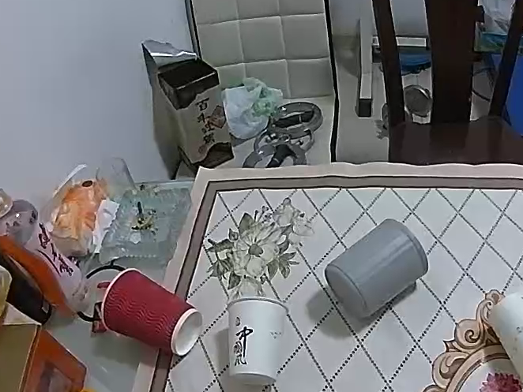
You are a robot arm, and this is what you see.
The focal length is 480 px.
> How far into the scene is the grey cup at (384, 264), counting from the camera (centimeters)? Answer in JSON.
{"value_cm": 55}
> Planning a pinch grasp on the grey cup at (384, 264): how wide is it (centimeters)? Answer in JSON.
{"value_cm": 8}
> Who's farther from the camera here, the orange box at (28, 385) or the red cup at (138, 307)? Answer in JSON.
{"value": "red cup"}
